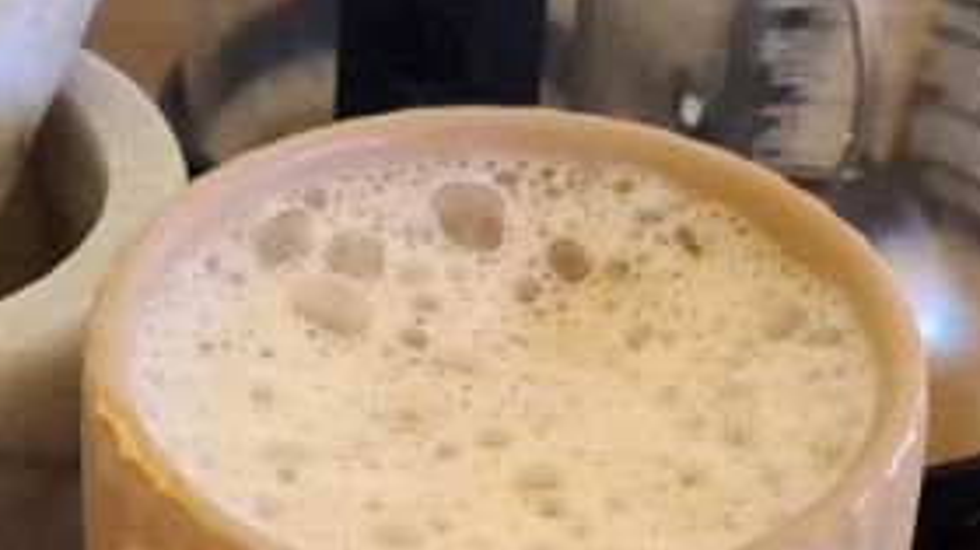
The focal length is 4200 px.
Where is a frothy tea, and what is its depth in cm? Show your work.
Pixel: (505, 369)
Edge pixels: (134, 355), (876, 383)
Apparent span = √((876 - 134)² + (383 - 355)²) = 743 px
Physical span ≈ 8.0 cm
Depth = focal length · physical span / apparent span = 4200 · 8.0 / 743 = 45.2 cm
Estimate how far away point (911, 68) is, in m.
0.569
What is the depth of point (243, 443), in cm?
44.0
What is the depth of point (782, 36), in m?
0.569
